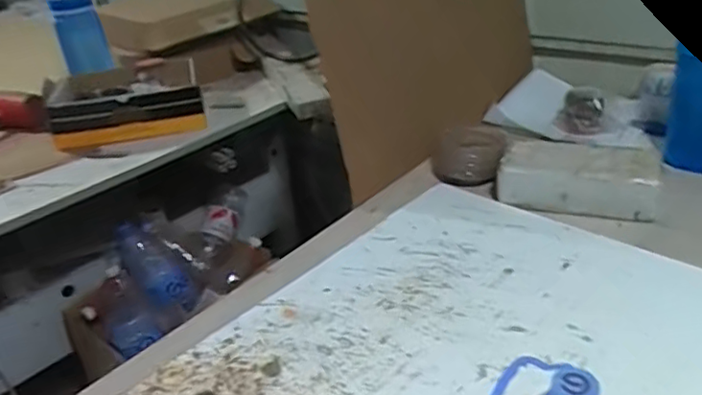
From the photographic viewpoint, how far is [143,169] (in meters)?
1.295

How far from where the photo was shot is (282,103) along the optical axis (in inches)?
56.07

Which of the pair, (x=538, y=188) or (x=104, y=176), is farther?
(x=104, y=176)

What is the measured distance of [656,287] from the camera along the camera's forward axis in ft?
2.244

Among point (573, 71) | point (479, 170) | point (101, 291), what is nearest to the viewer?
point (479, 170)

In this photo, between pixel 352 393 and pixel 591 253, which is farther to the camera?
pixel 591 253

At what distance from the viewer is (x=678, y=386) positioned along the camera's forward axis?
1.855ft

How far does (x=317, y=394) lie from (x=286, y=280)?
0.210m

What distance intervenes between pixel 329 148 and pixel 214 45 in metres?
0.547

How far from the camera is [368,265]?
0.770 m

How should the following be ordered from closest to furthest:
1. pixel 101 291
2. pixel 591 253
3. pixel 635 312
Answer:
pixel 635 312 → pixel 591 253 → pixel 101 291

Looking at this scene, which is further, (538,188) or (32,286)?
(32,286)

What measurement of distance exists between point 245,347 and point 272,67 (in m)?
0.988

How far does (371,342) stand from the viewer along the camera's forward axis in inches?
25.52

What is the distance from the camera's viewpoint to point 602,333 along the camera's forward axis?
0.633 metres

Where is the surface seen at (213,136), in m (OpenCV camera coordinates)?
(-0.307, -0.136, 1.357)

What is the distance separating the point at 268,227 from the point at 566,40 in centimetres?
108.5

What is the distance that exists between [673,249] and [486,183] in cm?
26.5

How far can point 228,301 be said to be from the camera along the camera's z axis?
2.468ft

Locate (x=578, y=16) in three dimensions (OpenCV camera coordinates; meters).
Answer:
(0.445, -0.353, 1.189)

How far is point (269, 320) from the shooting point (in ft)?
2.271

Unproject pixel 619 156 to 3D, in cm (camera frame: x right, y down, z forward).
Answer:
(36.3, -5.5, 82.4)

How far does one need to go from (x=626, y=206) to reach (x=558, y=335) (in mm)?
250
